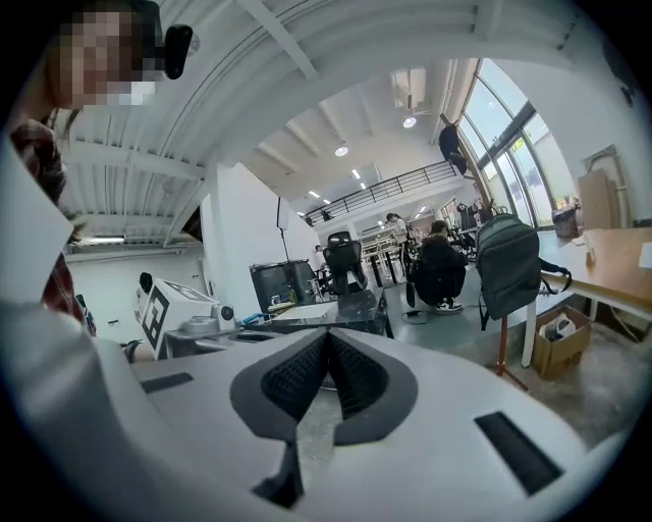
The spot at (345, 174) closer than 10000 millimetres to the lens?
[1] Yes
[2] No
1

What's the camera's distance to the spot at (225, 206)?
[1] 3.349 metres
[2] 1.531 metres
2

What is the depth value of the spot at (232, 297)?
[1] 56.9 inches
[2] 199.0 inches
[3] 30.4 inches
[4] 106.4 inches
1

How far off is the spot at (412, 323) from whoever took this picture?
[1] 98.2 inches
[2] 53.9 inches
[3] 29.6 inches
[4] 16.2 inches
2

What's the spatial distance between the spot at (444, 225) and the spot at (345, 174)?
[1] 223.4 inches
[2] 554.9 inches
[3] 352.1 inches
1

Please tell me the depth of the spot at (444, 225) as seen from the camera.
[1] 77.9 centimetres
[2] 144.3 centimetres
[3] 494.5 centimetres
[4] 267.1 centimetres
2

